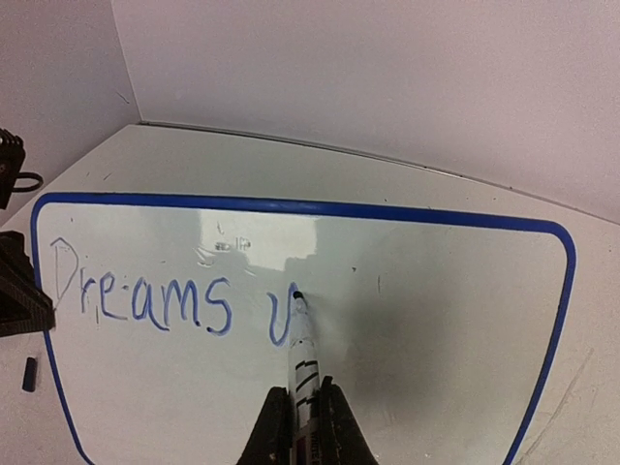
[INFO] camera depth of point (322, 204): 13.4cm
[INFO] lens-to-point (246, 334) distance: 14.5cm
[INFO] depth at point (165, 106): 70.9cm
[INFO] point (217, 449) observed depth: 16.1cm
